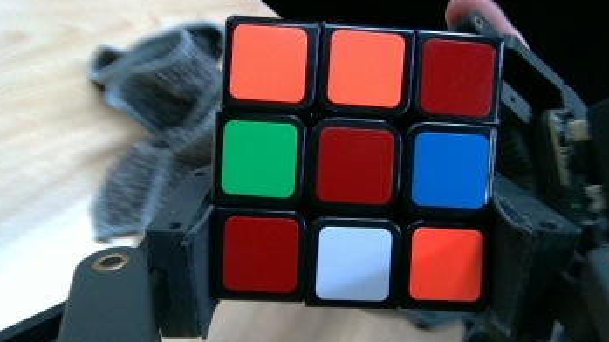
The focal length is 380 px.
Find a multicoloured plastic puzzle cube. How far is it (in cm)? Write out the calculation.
Pixel: (360, 116)
Edges: (213, 155), (492, 175)
Apparent size = sqrt((492 - 213)^2 + (175 - 155)^2) = 280 px
Physical size: about 5.9 cm
Distance = focal length * physical size / apparent size = 380 * 5.9 / 280 = 8.0 cm
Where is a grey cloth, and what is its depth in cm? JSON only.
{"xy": [156, 77], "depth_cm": 19.9}
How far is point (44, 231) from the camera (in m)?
0.163
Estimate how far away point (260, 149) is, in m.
0.081
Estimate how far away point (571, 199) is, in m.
0.140
